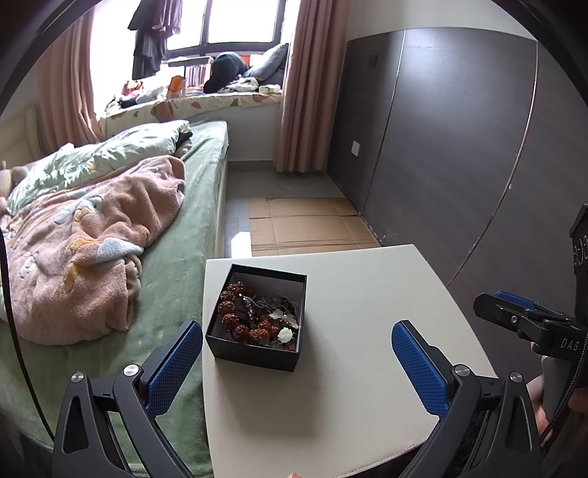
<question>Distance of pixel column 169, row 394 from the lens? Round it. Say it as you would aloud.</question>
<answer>seven centimetres</answer>
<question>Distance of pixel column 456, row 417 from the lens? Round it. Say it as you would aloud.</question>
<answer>four centimetres</answer>
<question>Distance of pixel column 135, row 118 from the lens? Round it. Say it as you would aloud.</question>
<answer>one hundred fourteen centimetres</answer>
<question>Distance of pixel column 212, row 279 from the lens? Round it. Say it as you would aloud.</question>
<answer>thirty-five centimetres</answer>
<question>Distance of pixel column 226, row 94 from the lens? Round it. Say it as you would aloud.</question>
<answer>one hundred twenty-nine centimetres</answer>
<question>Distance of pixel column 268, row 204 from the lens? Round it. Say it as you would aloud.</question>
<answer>one hundred thirty-seven centimetres</answer>
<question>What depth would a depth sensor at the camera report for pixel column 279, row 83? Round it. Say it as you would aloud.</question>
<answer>one hundred thirty-six centimetres</answer>
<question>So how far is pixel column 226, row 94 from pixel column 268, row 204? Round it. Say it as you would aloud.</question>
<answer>ninety-four centimetres</answer>
